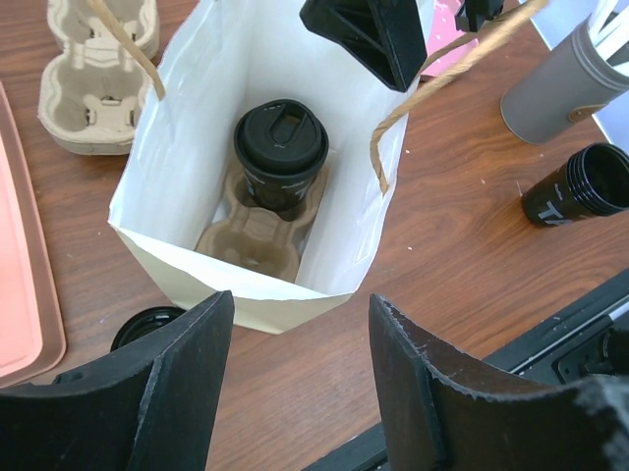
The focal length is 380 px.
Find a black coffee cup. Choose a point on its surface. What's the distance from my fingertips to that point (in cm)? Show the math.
Where the fingertips would meet: at (299, 302), depth ≈ 14.8 cm
Black coffee cup: at (280, 139), depth ≈ 34.6 cm
Ahead = object depth - fingertip depth = 34.6 - 14.8 = 19.8 cm
Right of the fingertips ≈ -2.8 cm
Down from the fingertips ≈ -11.4 cm
Distance = √(ahead² + right² + down²) = √(19.8² + (-2.8)² + (-11.4)²) = 23.0 cm
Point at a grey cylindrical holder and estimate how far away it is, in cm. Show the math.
Position in the image: (573, 82)
Opposite edges: (540, 64), (581, 120)
Size in pixels = √((581 - 540)² + (120 - 64)²) = 69 px
Real size ≈ 9.7 cm
Distance from the camera = focal length × real size / size in pixels = 380 × 9.7 / 69 = 53.4 cm
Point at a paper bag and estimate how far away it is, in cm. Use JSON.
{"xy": [241, 54], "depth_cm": 29.7}
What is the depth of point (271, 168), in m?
0.343
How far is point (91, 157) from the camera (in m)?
0.428
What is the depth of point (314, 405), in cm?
40.9
